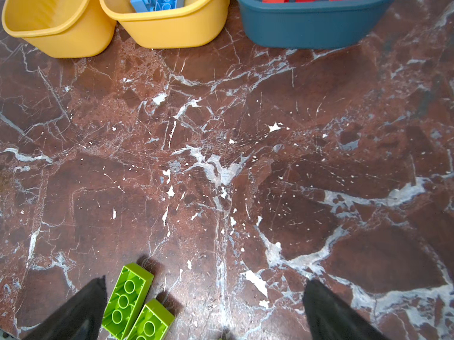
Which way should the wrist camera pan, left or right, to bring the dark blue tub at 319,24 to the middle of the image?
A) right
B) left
A
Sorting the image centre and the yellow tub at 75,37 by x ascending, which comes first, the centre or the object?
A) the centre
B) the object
B
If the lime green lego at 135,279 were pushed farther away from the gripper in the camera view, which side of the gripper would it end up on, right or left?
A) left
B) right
A
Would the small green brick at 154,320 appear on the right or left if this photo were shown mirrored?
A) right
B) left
A
